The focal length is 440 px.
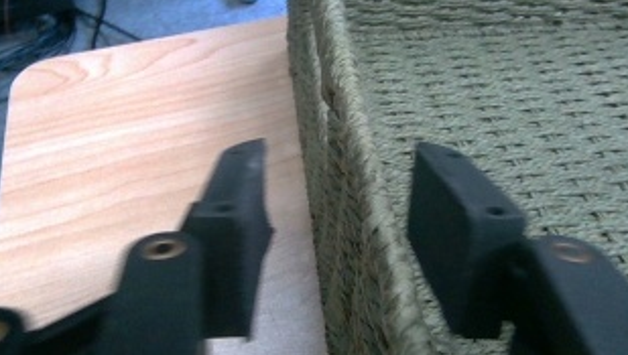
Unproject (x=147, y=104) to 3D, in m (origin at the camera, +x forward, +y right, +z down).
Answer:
(0.264, -0.102, -0.045)

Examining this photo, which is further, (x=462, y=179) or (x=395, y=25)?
(x=395, y=25)

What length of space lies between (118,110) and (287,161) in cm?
11.0

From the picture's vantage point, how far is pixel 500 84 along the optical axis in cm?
27.9

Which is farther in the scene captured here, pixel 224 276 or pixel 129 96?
pixel 129 96

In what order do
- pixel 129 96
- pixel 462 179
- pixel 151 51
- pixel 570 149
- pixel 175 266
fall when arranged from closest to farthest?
1. pixel 175 266
2. pixel 462 179
3. pixel 570 149
4. pixel 129 96
5. pixel 151 51

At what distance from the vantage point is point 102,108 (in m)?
0.261

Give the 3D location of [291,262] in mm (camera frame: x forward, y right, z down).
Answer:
(204, -10, 39)

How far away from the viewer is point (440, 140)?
0.248 meters

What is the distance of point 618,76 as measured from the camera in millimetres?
283

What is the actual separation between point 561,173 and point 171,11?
1389 millimetres

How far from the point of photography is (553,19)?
1.015 ft

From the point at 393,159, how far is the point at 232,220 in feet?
0.561

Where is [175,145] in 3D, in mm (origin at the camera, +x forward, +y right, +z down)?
(244, -77, -18)

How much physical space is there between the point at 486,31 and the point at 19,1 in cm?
129.0

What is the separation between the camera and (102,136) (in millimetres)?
248

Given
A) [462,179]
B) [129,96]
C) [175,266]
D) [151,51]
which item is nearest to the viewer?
[175,266]

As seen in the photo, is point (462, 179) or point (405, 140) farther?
point (405, 140)

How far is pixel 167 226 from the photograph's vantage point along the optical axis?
21.4 centimetres

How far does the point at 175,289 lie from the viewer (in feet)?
0.209

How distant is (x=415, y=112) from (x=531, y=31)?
0.403 ft

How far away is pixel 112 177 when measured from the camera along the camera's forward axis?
230mm

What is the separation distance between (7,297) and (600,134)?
31.4 centimetres
